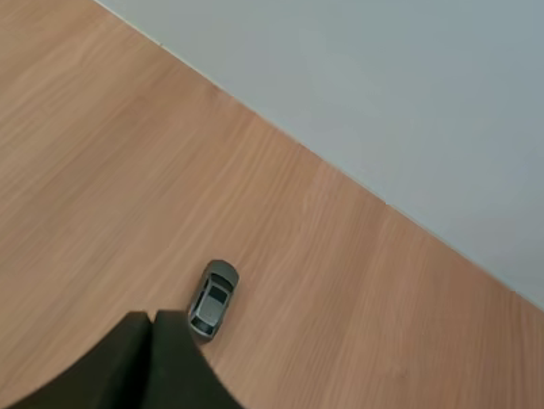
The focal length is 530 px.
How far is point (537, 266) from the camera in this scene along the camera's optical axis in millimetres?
545

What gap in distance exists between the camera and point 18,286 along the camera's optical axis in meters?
0.339

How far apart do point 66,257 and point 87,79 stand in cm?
17.9

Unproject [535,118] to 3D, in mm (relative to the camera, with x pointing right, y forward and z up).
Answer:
(210, 442, 70)

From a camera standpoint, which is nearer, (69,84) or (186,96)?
(69,84)

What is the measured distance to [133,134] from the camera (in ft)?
1.471

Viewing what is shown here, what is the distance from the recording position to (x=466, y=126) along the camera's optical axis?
1.532 feet

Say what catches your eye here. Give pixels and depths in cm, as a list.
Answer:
- small grey toy car [213,301]: 37.8 cm

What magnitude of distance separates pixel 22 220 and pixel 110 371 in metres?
0.322

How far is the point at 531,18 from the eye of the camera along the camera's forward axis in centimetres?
39.0

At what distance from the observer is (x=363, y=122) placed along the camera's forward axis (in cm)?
50.2

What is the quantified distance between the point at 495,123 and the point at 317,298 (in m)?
0.209

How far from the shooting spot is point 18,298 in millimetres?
335

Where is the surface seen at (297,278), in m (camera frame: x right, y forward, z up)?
(0.020, 0.452, -0.062)

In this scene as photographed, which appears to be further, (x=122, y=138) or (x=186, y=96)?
(x=186, y=96)

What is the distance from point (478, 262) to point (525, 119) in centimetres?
17.9

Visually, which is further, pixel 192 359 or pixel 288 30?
pixel 288 30

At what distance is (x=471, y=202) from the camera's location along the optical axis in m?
0.521
